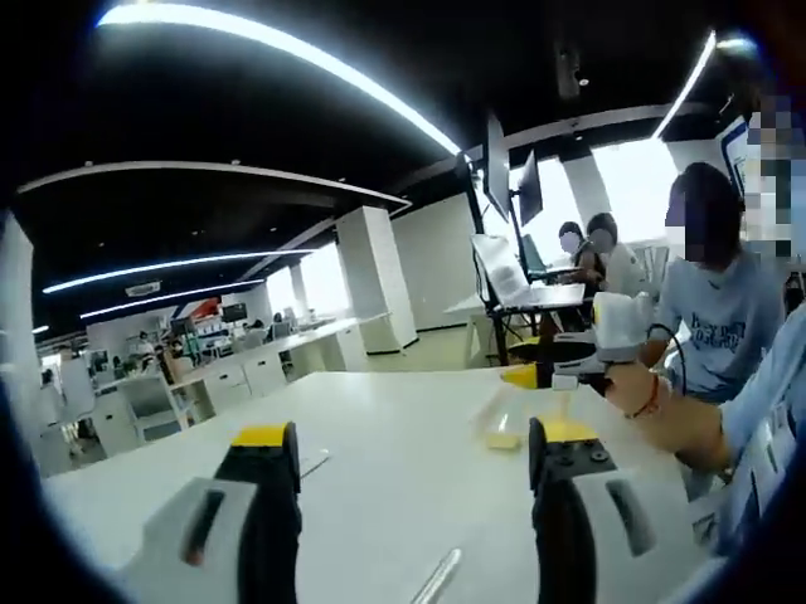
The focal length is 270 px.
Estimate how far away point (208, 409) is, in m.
1.69
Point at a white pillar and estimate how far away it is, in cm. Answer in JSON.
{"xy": [375, 283], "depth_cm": 440.2}
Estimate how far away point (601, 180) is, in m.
3.43
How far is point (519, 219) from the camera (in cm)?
170.8
